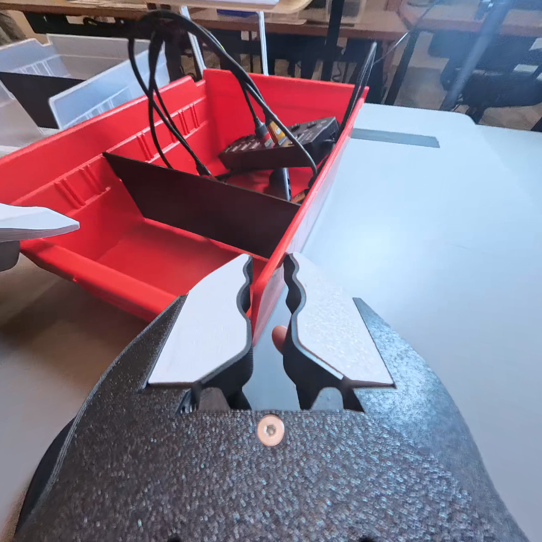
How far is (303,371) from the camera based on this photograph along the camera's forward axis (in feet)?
0.232

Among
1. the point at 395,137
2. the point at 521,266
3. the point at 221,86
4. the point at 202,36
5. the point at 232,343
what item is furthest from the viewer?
the point at 395,137

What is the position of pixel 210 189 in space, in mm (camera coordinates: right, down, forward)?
(-50, -67, 189)

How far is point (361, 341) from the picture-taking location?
2.93 inches

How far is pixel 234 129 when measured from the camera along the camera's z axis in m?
0.327

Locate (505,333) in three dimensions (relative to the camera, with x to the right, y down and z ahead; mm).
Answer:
(206, 55, 199)

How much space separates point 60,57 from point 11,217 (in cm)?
49.0

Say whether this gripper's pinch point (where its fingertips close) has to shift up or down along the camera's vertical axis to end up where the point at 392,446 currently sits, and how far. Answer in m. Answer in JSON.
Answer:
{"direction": "down", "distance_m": 0.045}

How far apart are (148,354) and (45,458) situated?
13.9cm

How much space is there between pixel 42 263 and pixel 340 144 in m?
0.247

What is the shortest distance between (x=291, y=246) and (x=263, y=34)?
0.498 meters

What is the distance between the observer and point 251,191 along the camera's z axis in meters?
0.173

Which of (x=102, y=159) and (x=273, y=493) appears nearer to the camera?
(x=273, y=493)

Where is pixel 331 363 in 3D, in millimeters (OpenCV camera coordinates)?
(18, 28, 68)

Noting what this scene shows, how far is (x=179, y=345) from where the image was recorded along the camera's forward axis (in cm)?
7.3

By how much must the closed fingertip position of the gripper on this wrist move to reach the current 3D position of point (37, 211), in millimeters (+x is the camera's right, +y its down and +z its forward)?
(-165, -34, 17)

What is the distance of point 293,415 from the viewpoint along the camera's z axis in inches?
2.04

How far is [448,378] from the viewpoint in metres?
0.176

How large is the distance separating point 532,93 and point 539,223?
2018 millimetres

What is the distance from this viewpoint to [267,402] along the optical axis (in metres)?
0.163

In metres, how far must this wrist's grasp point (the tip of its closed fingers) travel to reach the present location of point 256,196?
0.058

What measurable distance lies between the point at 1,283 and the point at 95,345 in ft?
0.420

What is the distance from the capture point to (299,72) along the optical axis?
2055mm

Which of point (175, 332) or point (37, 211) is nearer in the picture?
point (175, 332)

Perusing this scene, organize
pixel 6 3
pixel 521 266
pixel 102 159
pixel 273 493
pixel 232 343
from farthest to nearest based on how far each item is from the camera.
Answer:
pixel 6 3 > pixel 521 266 > pixel 102 159 > pixel 232 343 > pixel 273 493

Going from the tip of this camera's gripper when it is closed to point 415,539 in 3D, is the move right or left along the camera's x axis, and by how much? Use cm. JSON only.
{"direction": "right", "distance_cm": 2.4}

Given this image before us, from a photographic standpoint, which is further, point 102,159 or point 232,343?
point 102,159
